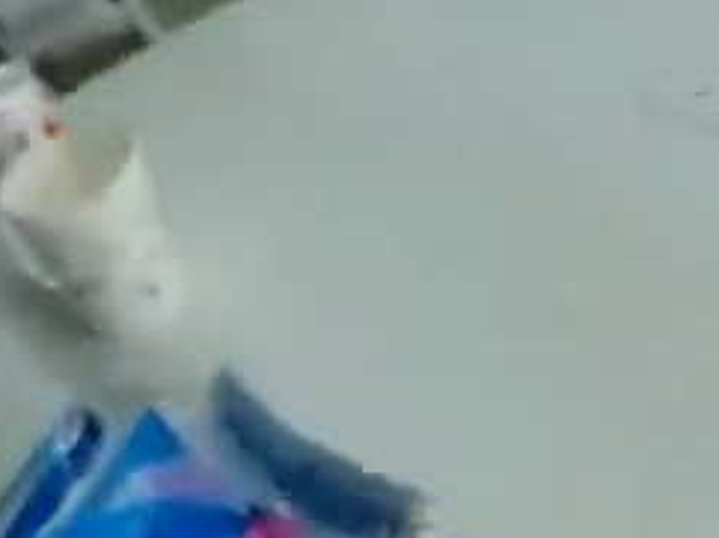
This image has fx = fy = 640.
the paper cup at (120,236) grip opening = 53 mm
